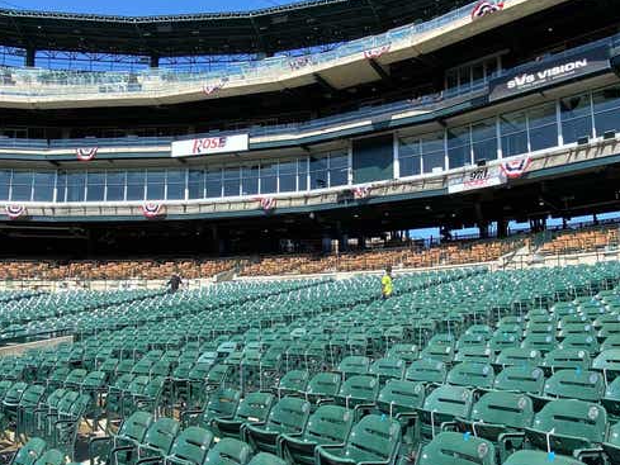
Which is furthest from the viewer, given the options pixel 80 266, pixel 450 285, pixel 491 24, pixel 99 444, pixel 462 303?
pixel 80 266

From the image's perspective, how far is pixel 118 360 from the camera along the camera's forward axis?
34.5ft

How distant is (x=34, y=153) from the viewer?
3988 centimetres

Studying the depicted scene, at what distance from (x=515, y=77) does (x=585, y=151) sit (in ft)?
16.6

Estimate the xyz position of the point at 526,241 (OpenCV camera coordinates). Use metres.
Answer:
(10.23, 0.43, 27.63)

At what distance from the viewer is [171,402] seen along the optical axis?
838 cm

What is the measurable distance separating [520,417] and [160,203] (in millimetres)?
35868

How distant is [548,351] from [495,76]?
2564 cm

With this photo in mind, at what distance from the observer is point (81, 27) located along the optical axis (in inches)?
1770

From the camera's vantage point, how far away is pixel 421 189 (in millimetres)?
31902

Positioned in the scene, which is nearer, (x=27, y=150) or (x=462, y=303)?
(x=462, y=303)

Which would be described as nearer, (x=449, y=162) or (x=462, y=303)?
(x=462, y=303)

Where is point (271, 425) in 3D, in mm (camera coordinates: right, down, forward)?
(-354, 1828, 5632)

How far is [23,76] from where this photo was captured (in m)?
45.3

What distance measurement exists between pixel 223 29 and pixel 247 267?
1914cm

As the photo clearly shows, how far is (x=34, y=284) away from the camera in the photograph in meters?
34.3

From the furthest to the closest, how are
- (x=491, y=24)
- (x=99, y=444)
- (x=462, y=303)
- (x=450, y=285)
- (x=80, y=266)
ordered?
(x=80, y=266), (x=491, y=24), (x=450, y=285), (x=462, y=303), (x=99, y=444)

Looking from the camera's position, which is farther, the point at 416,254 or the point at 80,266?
the point at 80,266

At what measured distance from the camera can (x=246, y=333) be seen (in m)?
12.2

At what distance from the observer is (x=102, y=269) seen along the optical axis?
120 ft

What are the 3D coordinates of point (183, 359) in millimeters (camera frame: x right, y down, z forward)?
(-2000, 2021, 9565)

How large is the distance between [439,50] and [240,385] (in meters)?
30.0

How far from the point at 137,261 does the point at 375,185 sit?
16629 mm
